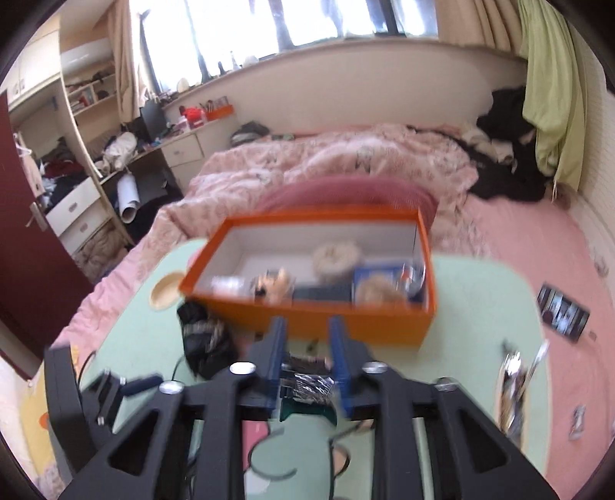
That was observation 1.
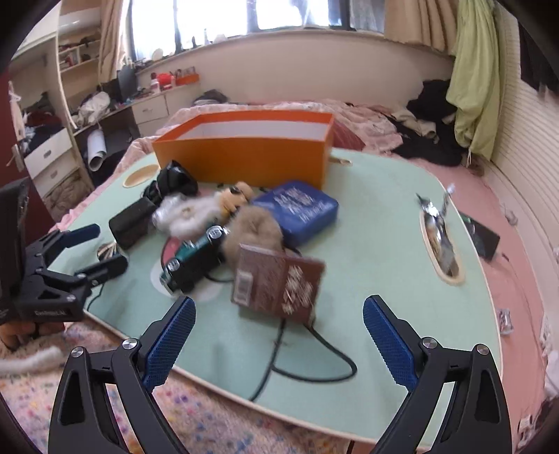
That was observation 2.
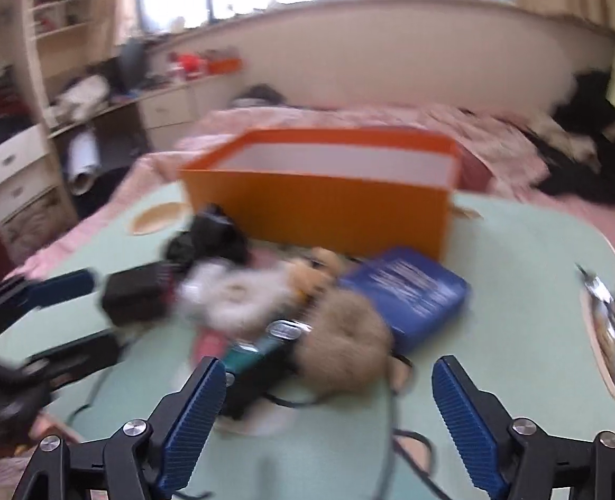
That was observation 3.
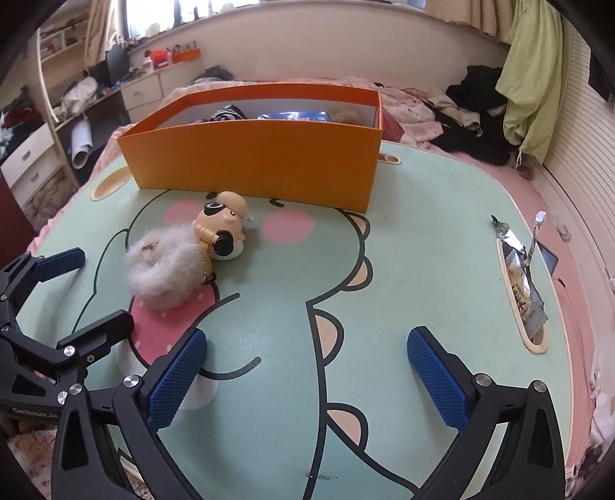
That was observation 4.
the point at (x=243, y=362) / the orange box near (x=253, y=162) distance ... 13.1 cm
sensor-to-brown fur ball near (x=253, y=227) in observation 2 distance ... 16.5 cm
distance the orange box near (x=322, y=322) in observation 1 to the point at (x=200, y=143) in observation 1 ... 138.7 cm
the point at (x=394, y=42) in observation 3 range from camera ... 118.1 cm
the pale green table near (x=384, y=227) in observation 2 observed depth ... 20.4 cm
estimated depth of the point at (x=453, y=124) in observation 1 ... 94.2 cm
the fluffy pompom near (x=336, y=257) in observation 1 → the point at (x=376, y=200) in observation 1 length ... 11.7 cm
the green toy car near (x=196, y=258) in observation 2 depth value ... 15.5 cm
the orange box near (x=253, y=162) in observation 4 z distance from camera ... 15.6 cm
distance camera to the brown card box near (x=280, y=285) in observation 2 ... 13.1 cm
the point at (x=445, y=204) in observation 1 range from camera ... 54.8 cm
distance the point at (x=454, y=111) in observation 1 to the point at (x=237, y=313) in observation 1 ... 137.1 cm
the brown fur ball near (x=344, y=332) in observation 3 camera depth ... 15.2 cm
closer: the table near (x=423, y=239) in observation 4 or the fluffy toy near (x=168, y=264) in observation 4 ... The fluffy toy
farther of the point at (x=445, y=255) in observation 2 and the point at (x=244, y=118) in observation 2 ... The point at (x=244, y=118) in observation 2
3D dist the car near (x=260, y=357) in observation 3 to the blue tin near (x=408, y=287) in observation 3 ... 9.4 cm
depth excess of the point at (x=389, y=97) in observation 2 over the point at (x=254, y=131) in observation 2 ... 70.2 cm
